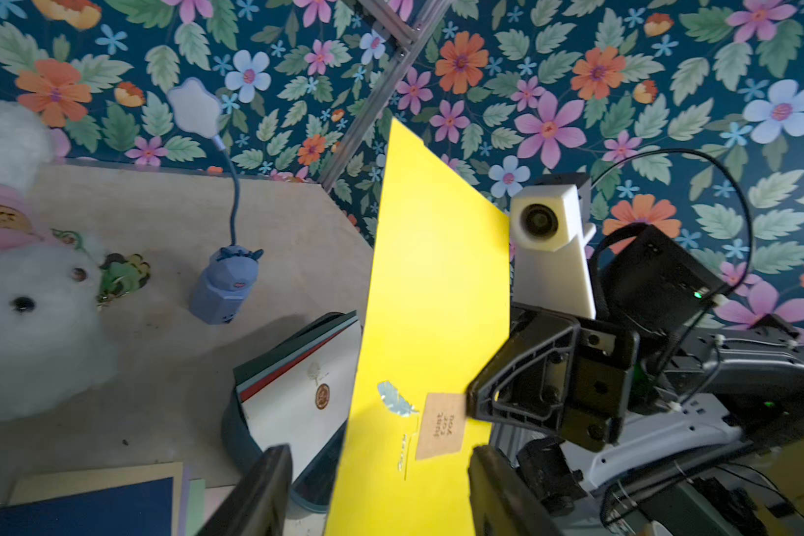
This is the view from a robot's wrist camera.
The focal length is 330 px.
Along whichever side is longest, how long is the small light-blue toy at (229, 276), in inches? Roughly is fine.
4 inches or so.
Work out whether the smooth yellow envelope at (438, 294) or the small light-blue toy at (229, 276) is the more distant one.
The small light-blue toy is farther.
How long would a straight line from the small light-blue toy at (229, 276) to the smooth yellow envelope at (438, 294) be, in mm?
Looks like 319 millimetres.
